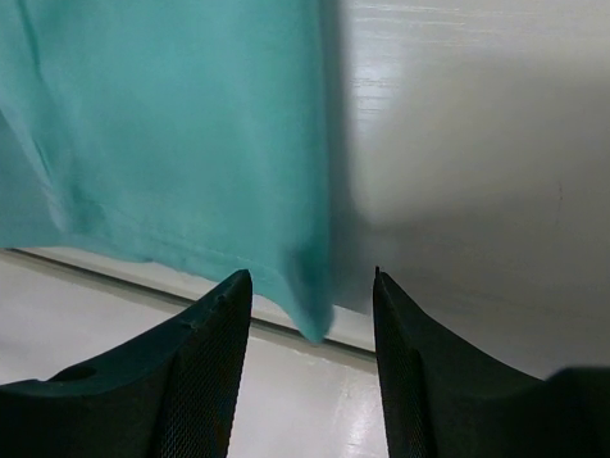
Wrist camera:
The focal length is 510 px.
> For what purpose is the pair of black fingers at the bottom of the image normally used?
The black fingers are normally used to grasp and hold objects.
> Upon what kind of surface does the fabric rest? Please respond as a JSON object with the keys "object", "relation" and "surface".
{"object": "teal fabric", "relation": "on", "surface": "pale, smooth surface"}
> In this picture, how far from the camera is the spot at pixel <24, 288>, in millimetres?
approx. 287 mm
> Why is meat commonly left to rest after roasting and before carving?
Resting allows the meat to retain more of its juices when it is carved.
> For this image, determine the depth of the spot at pixel <277, 198>. Give it in millimetres.
approx. 152 mm
> What's the camera's distance to the spot at pixel <414, 59>, in millimetres?
approx. 112 mm
> Report the depth difference of the teal cloth near <153, 81> with respect to the spot at pixel <215, 377>. Give it in millimetres.
approx. 46 mm
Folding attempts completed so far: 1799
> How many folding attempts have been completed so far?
A total of 1799 folding attempts have been completed so far.
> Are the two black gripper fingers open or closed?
Open
